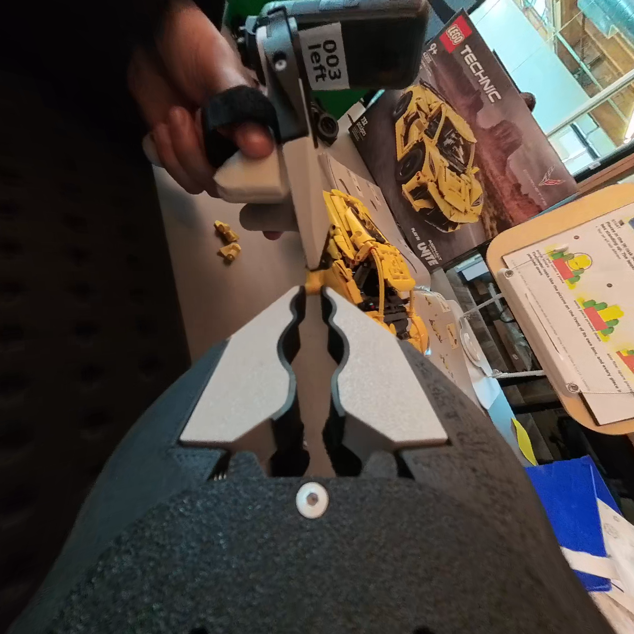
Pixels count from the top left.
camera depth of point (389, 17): 16.0 cm
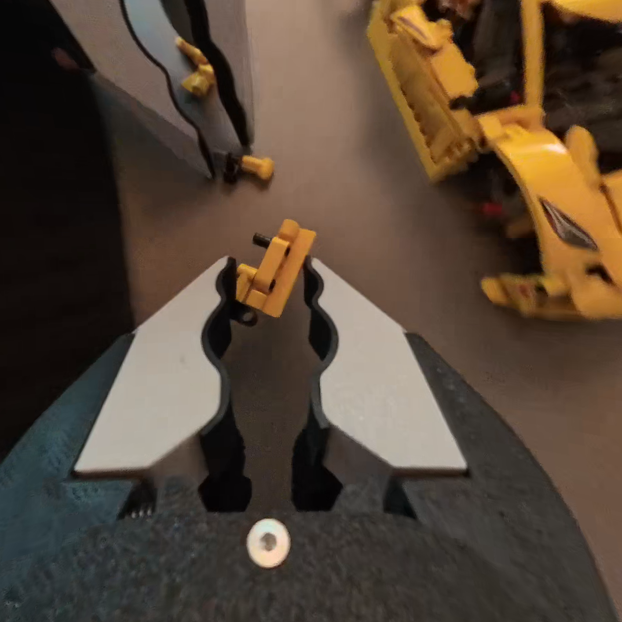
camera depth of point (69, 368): 13.3 cm
